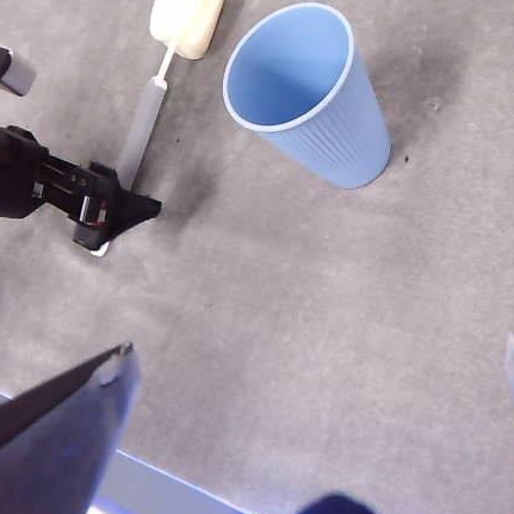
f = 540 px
Going 70cm along the direction the fingers point: short of the brush seen at (142, 124) still? Answer yes or no.
Answer:
no
How far is the brush seen at (142, 124) displaced sideways from the gripper fingers (centimeters)? A rough figure will do. Number only. Positive means right.
Answer:
-17
